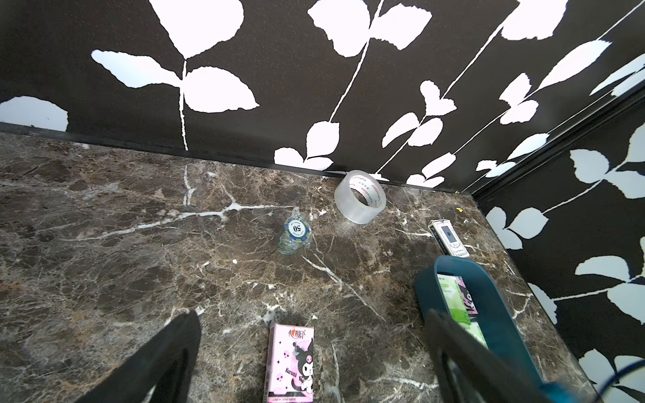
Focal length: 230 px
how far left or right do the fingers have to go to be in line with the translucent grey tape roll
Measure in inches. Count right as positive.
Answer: +3.3
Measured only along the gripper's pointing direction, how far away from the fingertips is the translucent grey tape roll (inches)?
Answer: 12.5
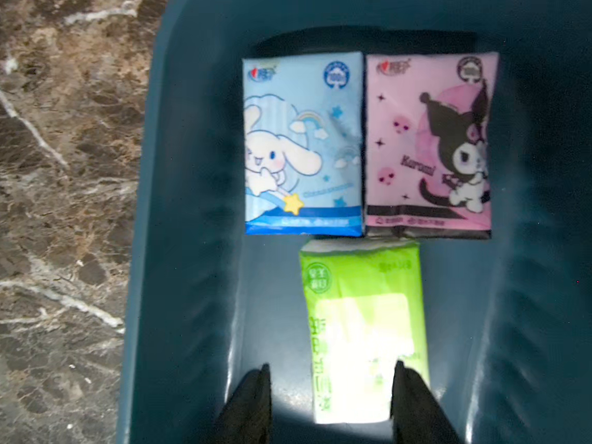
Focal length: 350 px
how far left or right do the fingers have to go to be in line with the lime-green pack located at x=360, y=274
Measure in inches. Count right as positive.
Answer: +0.5
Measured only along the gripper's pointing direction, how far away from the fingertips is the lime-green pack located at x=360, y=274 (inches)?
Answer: 2.1
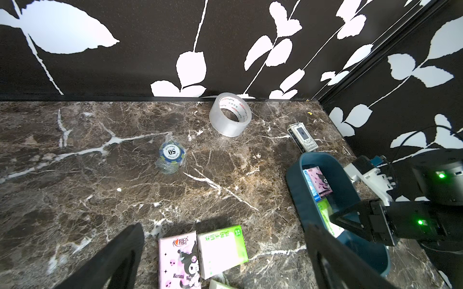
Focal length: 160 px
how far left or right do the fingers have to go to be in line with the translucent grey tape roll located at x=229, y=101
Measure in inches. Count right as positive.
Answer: +0.2
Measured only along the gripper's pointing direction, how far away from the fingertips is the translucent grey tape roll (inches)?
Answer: 14.2
